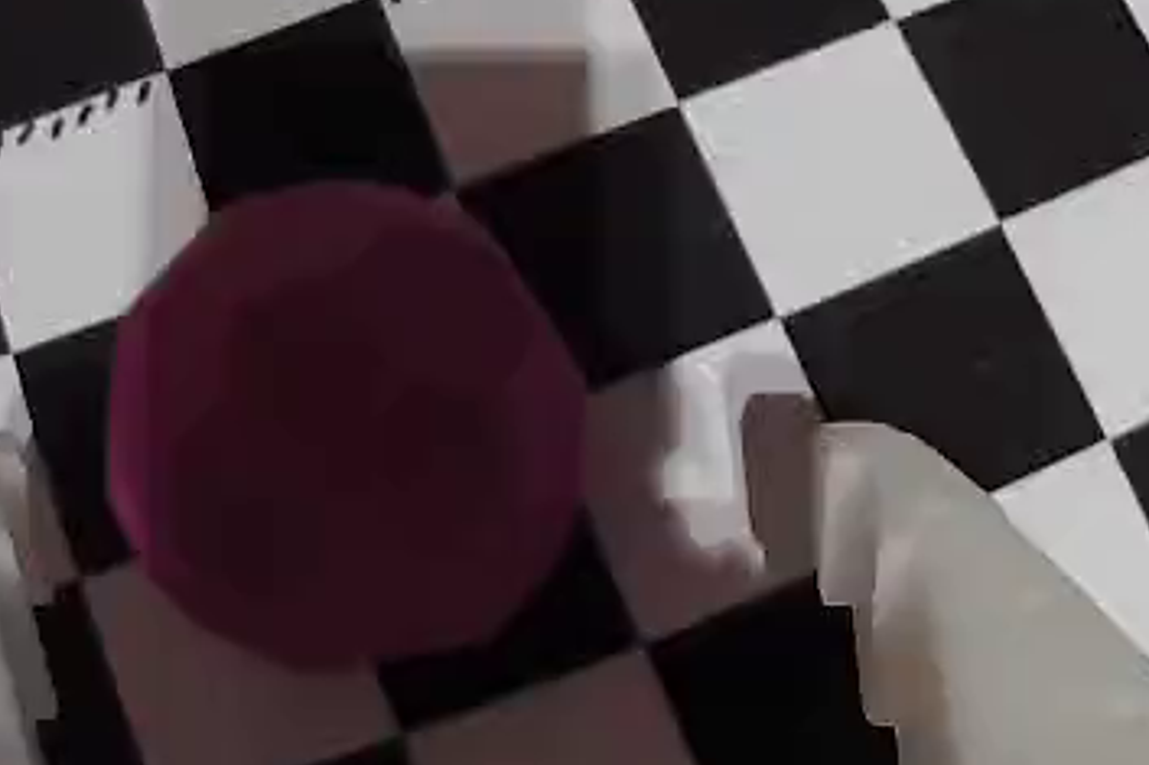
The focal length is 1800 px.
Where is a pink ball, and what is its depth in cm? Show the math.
Location: (349, 398)
Endpoints: (346, 183), (346, 665)
Apparent span = 665 - 183 = 482 px
Real span ≈ 3.2 cm
Depth = focal length * real span / apparent span = 1800 * 3.2 / 482 = 12.0 cm
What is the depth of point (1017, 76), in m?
0.151
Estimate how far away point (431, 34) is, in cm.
15.3
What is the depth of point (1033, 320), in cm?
14.2
